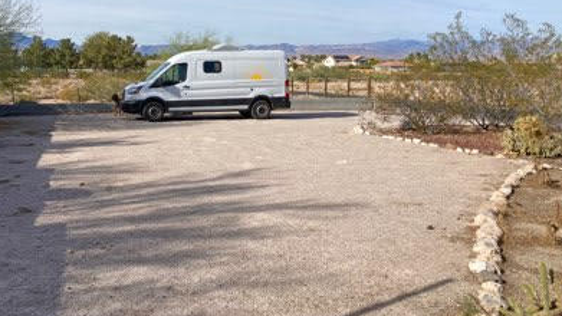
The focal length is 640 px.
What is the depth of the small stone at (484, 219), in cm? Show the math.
Opposite edges: (472, 225), (496, 215)
Physical size ≈ 28.0 cm
Apparent size = √((496 - 472)² + (225 - 215)²) = 26 px
Depth = focal length × physical size / apparent size = 640 × 28.0 / 26 = 689.2 cm
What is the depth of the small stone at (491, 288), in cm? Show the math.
Opposite edges: (481, 284), (503, 290)
Physical size ≈ 16.8 cm
Apparent size = √((503 - 481)² + (290 - 284)²) = 23 px
Depth = focal length × physical size / apparent size = 640 × 16.8 / 23 = 467.5 cm
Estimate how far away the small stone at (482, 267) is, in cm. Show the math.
Opposite edges: (468, 267), (499, 266)
Physical size ≈ 25.5 cm
Apparent size = √((499 - 468)² + (267 - 266)²) = 31 px
Depth = focal length × physical size / apparent size = 640 × 25.5 / 31 = 526.5 cm
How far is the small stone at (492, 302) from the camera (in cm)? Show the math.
Opposite edges: (477, 300), (505, 304)
Physical size ≈ 19.8 cm
Apparent size = √((505 - 477)² + (304 - 300)²) = 28 px
Depth = focal length × physical size / apparent size = 640 × 19.8 / 28 = 452.6 cm
